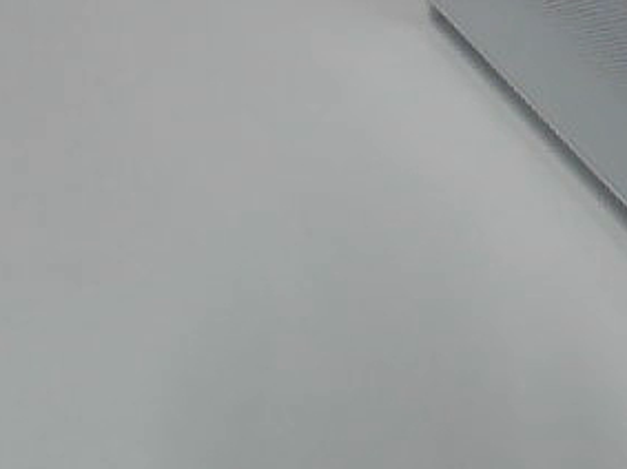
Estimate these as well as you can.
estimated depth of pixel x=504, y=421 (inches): 14
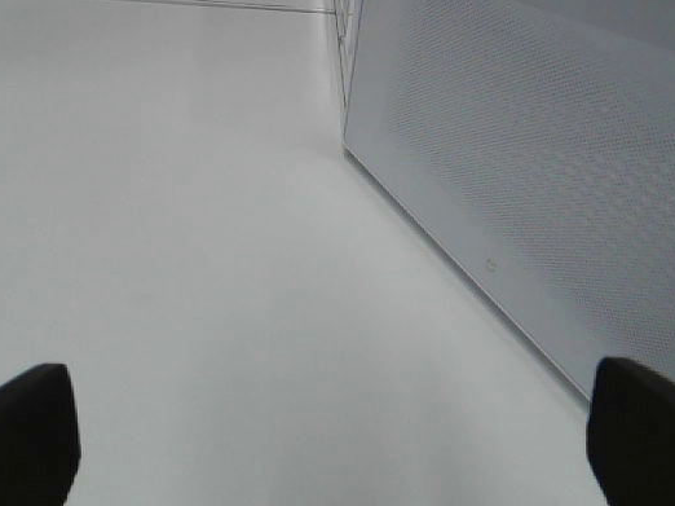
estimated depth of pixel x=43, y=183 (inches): 18
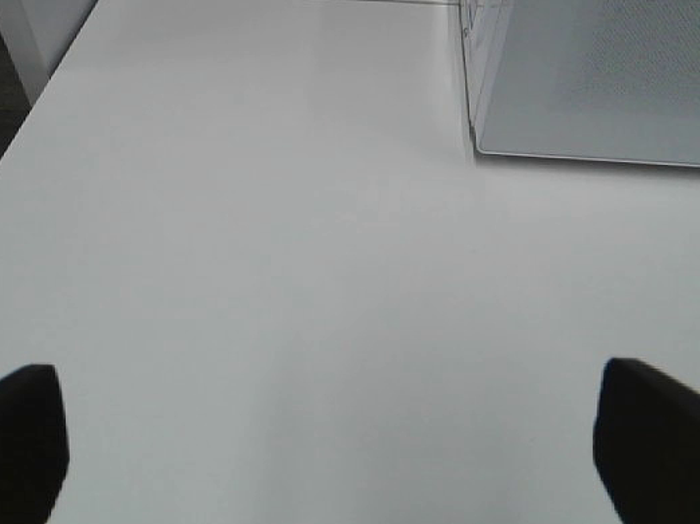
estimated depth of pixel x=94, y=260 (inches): 16
